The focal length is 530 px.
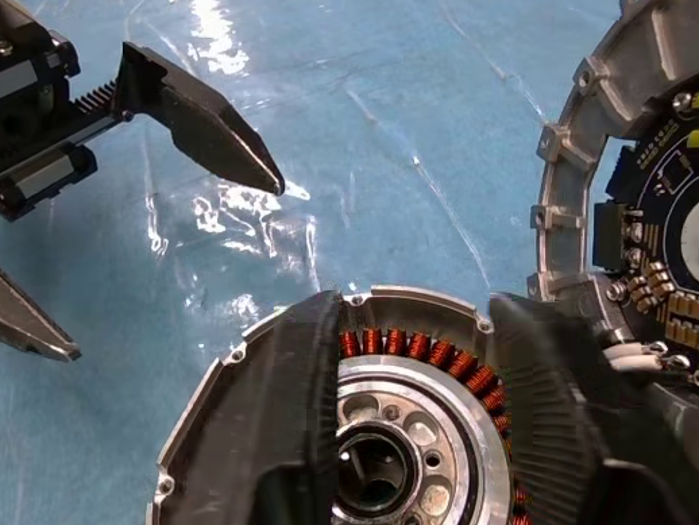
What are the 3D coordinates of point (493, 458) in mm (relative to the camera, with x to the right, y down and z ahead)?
(30, 41, 110)

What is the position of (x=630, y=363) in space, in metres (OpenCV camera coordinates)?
(0.050, 0.018, 0.093)

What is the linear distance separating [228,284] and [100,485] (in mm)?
72

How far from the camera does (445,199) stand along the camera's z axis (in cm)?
19.9

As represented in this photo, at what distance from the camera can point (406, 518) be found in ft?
0.34

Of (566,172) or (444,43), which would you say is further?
(444,43)

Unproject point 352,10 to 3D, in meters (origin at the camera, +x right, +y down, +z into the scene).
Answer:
(0.002, -0.147, 0.305)

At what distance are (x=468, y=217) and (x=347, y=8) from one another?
0.595 ft

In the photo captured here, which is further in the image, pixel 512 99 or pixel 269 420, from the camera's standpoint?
pixel 512 99

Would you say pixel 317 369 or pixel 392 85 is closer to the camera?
pixel 317 369

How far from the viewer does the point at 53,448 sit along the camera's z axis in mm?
154

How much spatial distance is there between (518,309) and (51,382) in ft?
0.49

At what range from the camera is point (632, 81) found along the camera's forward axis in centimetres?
9.4

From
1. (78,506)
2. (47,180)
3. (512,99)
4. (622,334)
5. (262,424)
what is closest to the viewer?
(262,424)

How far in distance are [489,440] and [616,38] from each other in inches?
3.27

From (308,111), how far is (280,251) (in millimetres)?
86

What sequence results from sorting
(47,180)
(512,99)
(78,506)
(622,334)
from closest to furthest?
(622,334) → (78,506) → (47,180) → (512,99)

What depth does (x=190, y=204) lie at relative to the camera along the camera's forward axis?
21.5 centimetres

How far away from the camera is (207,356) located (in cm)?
16.8

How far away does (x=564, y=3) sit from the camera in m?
0.28

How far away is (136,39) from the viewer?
1.023 feet

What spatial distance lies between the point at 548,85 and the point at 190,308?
0.594 ft

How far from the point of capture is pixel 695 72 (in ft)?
0.27
